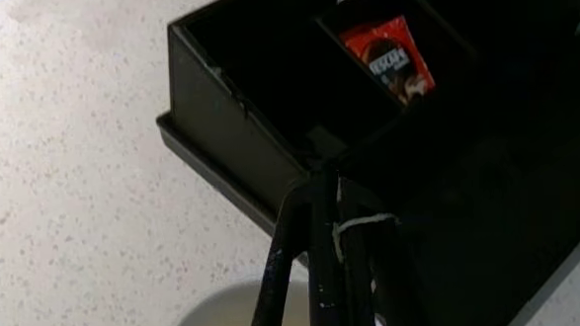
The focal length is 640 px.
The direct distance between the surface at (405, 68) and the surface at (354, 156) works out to 4.3 in.
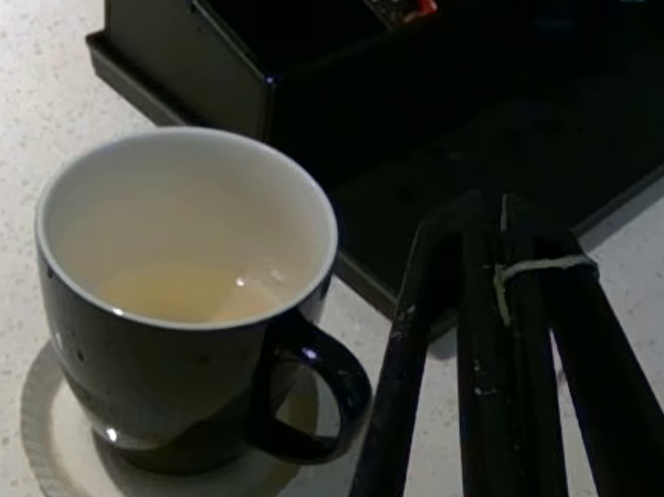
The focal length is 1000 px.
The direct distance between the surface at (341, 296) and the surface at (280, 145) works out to 2.8 in.
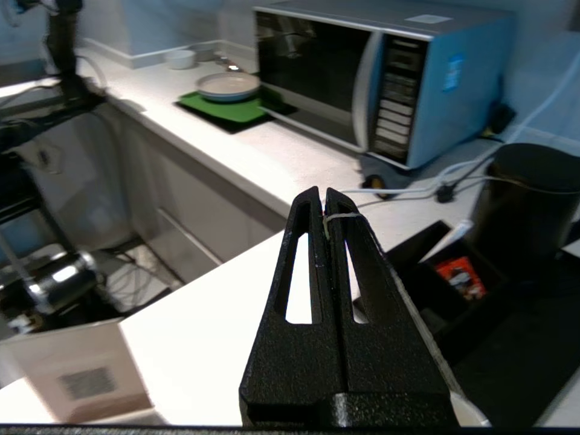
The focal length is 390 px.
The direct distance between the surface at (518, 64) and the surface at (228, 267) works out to 30.8 in.
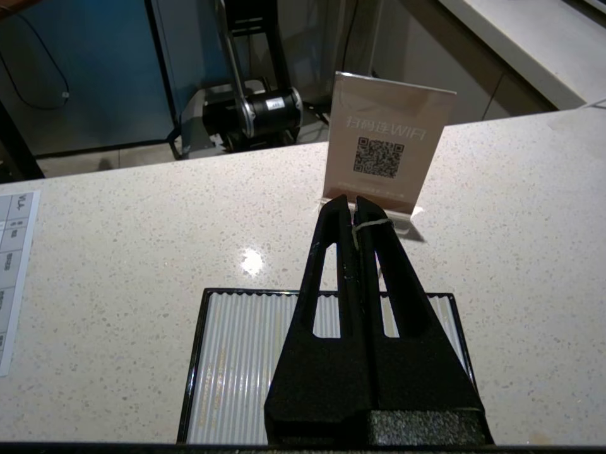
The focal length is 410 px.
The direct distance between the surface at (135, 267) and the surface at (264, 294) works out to 9.1 in.
